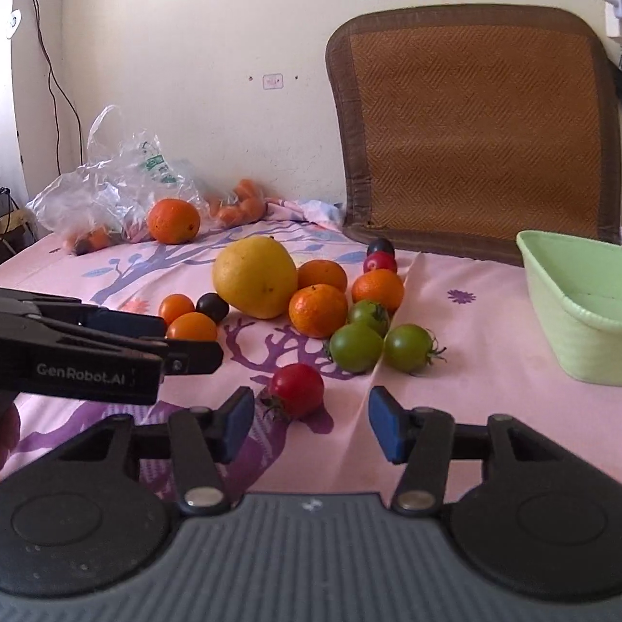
1. Tell me the distance from the camera to the red tomato at pixel (297, 389). A rough figure will do.
7 inches.
2. Identify whichever of the woven mat at pixel (473, 125) and the green basket at pixel (607, 332) lies farther from the camera.
The woven mat.
3. Please check if the red tomato at pixel (297, 389)'s width goes beyond 0.61 inches. (yes/no)
Yes.
